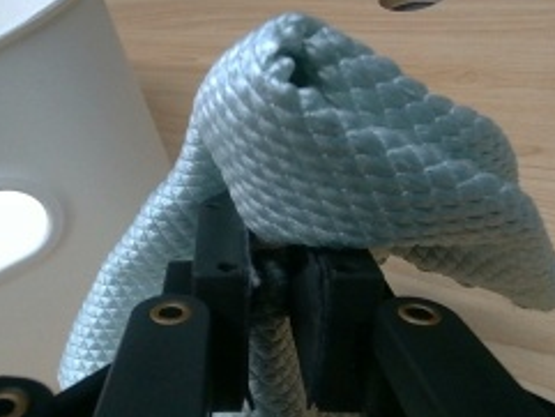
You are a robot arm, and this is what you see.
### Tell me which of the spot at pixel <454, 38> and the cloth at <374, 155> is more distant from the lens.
spot at pixel <454, 38>

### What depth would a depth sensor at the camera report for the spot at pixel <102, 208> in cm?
16.7

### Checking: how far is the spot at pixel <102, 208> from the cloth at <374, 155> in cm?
11.4

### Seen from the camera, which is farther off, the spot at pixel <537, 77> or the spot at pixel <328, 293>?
spot at pixel <537, 77>

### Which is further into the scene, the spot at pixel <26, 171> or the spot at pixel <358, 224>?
spot at pixel <26, 171>

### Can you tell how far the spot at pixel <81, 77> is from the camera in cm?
14.4

